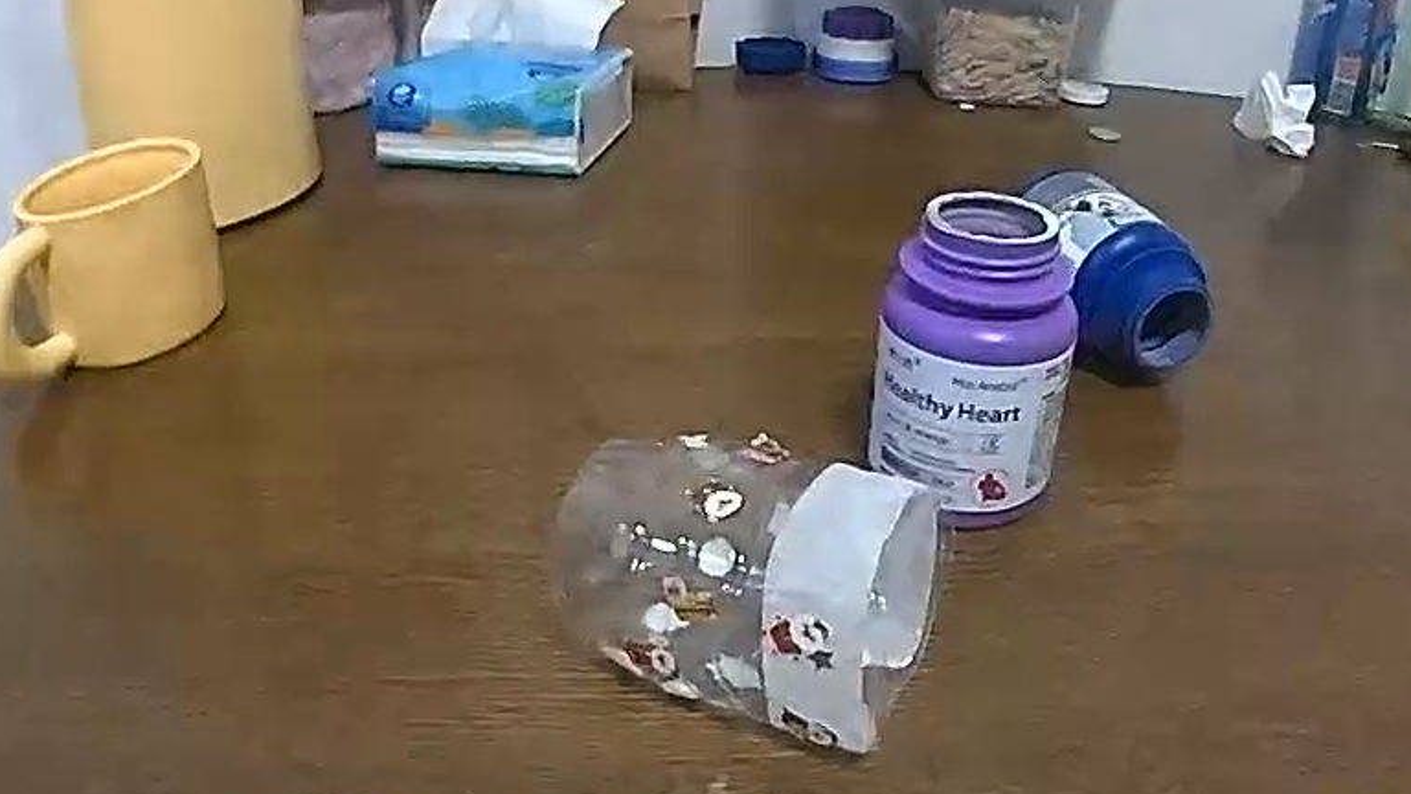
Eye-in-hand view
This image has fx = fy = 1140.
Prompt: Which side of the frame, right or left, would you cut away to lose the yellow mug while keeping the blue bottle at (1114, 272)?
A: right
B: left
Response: B

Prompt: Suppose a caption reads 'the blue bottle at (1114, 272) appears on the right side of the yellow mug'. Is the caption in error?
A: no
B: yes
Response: A

